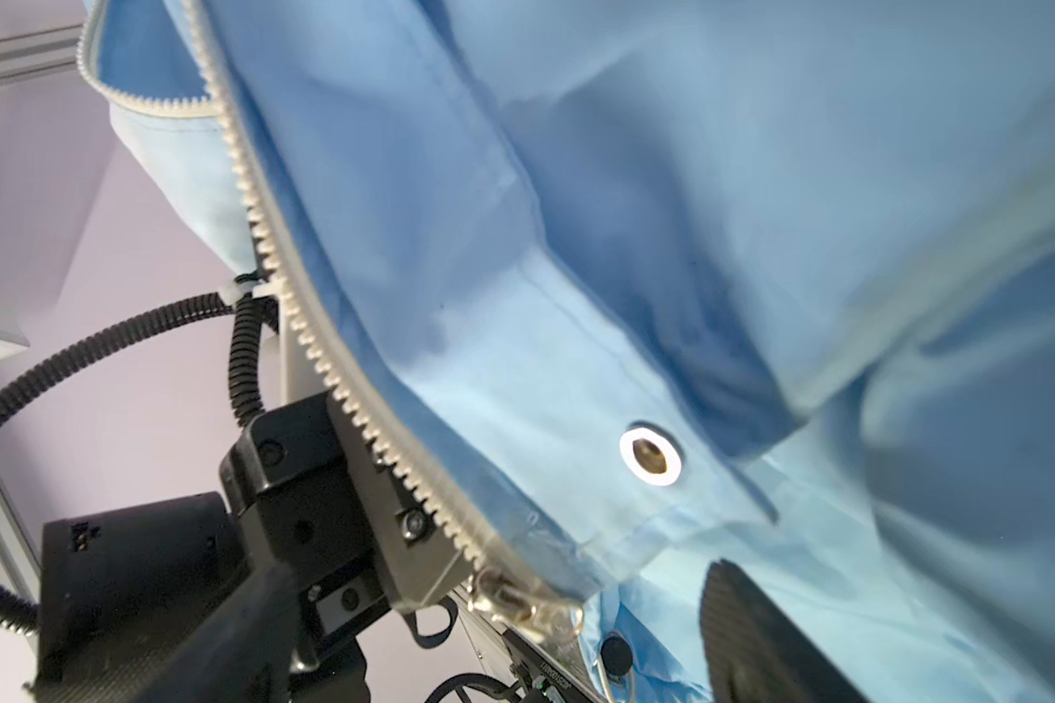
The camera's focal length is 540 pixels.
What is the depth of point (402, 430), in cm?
12.3
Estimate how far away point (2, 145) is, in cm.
58.8
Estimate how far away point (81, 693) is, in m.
0.16
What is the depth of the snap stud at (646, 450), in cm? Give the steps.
Physical size ≈ 1.3 cm
Opposite edges: (626, 430), (676, 480)
Size in the image = √((676 - 626)² + (480 - 430)²) = 71 px
Depth = focal length · physical size / size in the image = 540 · 1.3 / 71 = 9.9 cm
